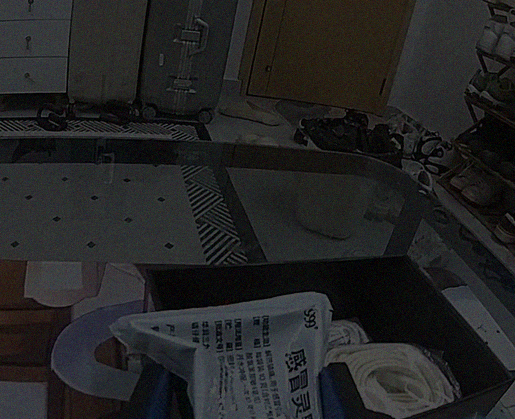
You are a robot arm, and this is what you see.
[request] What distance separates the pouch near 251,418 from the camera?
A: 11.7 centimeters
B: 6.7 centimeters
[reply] A
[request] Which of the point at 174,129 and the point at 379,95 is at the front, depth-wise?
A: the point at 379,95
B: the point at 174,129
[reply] B
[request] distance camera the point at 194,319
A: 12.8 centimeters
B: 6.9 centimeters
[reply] A
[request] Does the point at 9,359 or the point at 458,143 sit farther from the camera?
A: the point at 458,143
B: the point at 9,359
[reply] A
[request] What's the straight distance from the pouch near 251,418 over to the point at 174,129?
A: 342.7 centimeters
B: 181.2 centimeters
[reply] B
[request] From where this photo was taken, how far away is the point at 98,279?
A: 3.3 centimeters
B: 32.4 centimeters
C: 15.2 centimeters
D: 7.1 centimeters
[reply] B
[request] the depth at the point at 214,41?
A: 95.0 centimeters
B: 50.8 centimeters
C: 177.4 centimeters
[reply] C
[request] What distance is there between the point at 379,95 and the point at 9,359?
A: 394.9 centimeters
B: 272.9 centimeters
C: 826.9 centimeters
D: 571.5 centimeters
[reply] B
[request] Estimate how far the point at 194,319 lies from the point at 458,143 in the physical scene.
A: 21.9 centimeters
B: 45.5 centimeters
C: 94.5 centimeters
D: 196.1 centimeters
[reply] D
